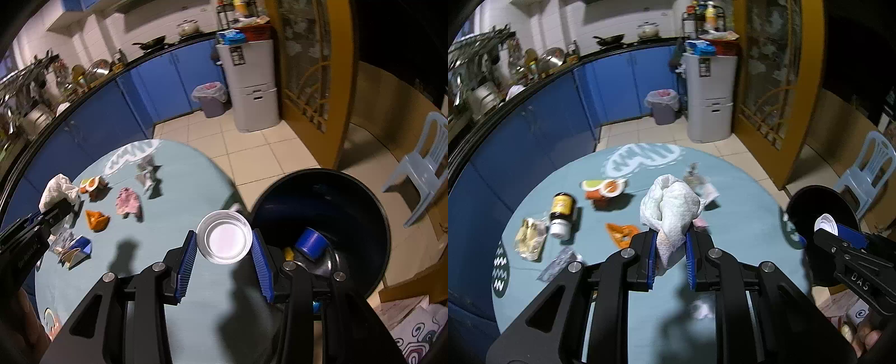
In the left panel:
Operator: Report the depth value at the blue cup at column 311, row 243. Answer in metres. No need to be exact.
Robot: 0.34 m.
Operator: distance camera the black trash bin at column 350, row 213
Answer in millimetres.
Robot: 242 mm.
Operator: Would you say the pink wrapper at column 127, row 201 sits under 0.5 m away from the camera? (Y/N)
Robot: Y.
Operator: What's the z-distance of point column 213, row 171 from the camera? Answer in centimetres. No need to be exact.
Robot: 26 cm.
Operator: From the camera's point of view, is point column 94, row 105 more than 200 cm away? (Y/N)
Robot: N.
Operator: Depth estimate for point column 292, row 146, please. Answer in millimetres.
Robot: 1088 mm.
